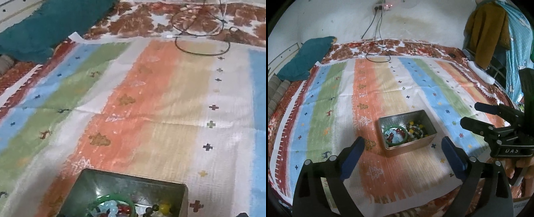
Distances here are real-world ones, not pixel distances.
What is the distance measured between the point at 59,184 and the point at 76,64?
0.467 meters

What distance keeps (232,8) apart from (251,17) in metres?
0.098

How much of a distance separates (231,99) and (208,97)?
1.96 inches

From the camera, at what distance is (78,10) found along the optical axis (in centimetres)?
96.6

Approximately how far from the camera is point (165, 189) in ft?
0.895

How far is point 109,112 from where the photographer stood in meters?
0.502

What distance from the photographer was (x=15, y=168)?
1.345ft

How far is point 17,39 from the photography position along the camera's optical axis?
0.873 meters

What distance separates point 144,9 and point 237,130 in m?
0.813

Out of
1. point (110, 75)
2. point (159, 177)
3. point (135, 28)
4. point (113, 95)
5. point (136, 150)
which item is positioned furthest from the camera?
point (135, 28)

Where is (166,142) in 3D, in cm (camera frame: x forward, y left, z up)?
(41.1, -5.9, -5.9)

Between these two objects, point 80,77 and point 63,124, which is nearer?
point 63,124

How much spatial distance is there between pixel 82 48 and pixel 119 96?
15.31 inches

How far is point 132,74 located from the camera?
619mm

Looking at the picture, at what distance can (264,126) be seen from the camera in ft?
1.297

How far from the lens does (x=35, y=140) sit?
473 mm

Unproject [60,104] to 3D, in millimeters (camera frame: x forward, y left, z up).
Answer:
(565, 177, 16)

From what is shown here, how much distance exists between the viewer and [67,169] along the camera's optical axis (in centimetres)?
38.2

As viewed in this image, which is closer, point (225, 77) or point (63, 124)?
point (63, 124)

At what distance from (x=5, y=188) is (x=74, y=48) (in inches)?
23.96

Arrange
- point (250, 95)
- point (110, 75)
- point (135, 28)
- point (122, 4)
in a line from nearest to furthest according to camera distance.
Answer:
point (250, 95) → point (110, 75) → point (135, 28) → point (122, 4)

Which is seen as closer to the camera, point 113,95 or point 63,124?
point 63,124

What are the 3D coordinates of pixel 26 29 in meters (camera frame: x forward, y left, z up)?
(0.887, 0.442, 0.346)
